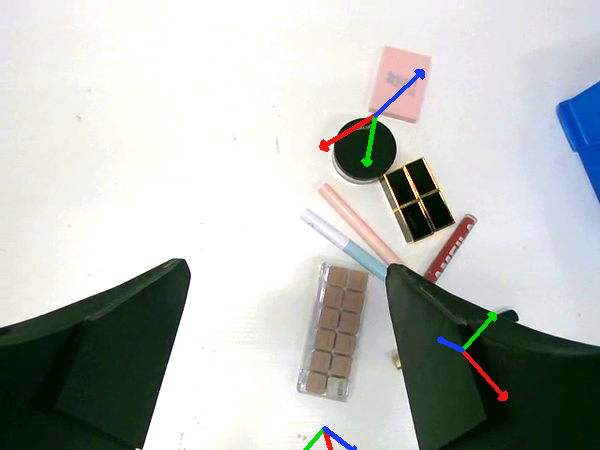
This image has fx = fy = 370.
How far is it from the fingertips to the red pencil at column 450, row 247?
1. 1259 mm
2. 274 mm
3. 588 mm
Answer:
2. 274 mm
